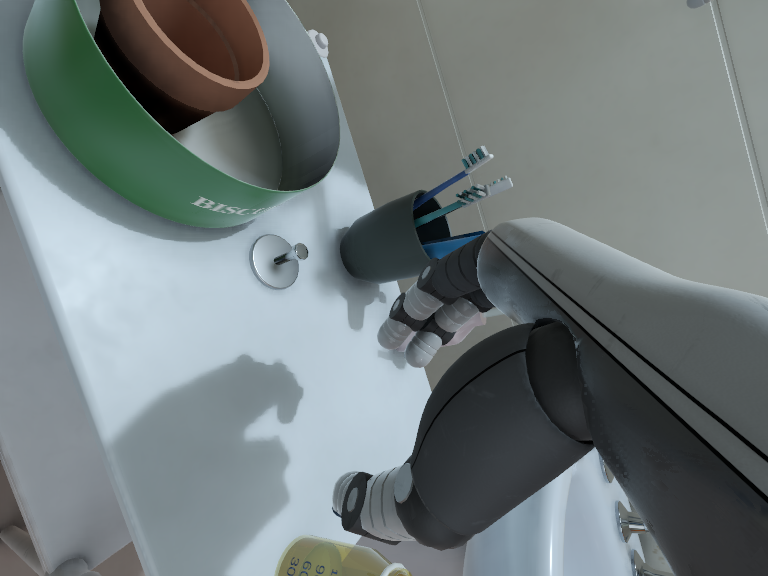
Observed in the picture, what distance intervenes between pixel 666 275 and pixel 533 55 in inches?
23.26

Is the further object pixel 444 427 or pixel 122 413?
pixel 122 413

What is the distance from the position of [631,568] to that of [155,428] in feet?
2.240

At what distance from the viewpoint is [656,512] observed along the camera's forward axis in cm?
7.1

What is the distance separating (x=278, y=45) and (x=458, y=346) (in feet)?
1.841

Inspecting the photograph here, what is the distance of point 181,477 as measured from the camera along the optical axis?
24.8 centimetres

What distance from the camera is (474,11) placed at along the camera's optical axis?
1.894 ft

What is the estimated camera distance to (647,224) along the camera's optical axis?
52.0cm

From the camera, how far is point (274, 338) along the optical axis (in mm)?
332

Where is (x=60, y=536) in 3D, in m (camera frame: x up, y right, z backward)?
(-0.291, -0.379, -0.434)

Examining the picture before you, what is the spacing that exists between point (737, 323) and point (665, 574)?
71.6 centimetres

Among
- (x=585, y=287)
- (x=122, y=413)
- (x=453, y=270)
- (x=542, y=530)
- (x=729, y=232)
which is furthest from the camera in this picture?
(x=729, y=232)

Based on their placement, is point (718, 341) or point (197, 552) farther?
point (197, 552)

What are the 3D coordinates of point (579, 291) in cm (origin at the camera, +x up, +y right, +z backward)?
(-0.1, 5.2, -9.8)

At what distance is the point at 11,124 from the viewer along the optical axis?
0.217 metres

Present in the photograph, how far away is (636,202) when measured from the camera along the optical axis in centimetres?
52.1

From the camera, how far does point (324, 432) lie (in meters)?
0.354

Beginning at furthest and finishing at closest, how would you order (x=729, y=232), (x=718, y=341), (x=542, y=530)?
(x=729, y=232) → (x=542, y=530) → (x=718, y=341)

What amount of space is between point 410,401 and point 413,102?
511 mm

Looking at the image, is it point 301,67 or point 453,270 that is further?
point 301,67

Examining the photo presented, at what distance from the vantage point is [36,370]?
44.8 centimetres

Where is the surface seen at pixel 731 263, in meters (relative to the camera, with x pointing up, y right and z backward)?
(0.032, 0.452, -0.482)

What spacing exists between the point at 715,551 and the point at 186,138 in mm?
361
